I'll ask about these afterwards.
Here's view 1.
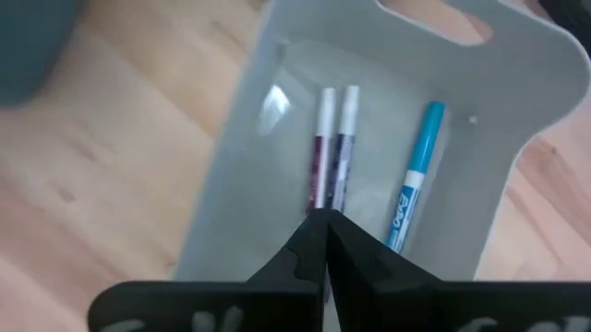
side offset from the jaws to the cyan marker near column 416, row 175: Right 6.6 cm
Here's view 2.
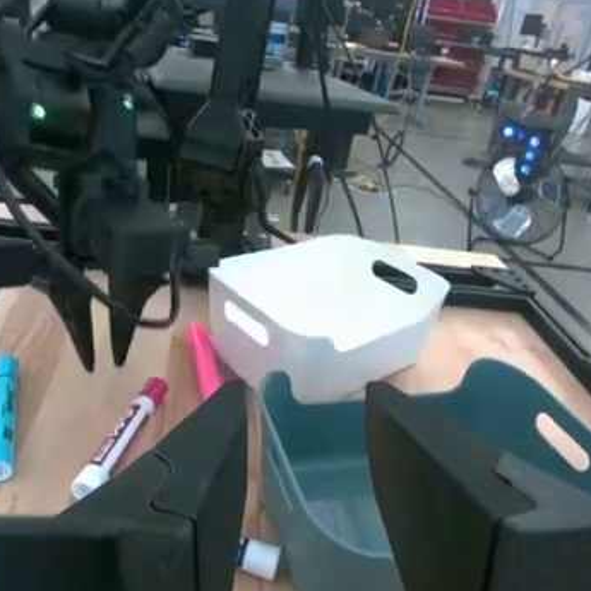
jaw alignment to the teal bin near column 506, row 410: Right 17.1 cm, down 15.5 cm
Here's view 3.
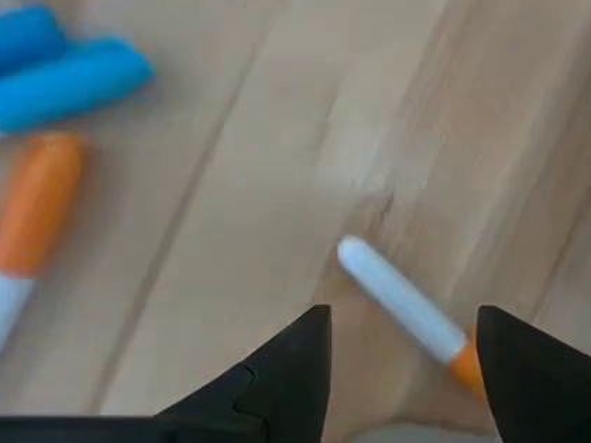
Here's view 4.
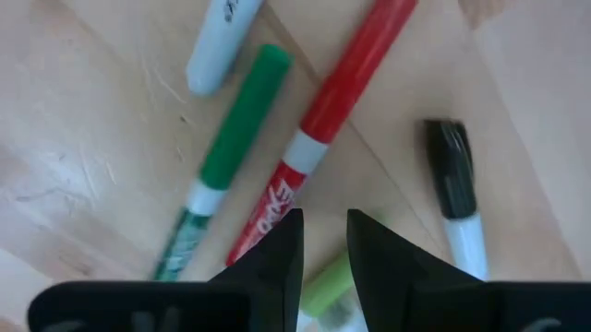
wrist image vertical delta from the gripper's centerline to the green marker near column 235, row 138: Up 3.2 cm
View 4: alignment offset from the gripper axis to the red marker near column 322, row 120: Left 0.3 cm, up 3.7 cm
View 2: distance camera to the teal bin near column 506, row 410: 39.8 cm
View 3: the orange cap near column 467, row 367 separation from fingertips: 4.9 cm
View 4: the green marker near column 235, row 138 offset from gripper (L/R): Left 2.9 cm
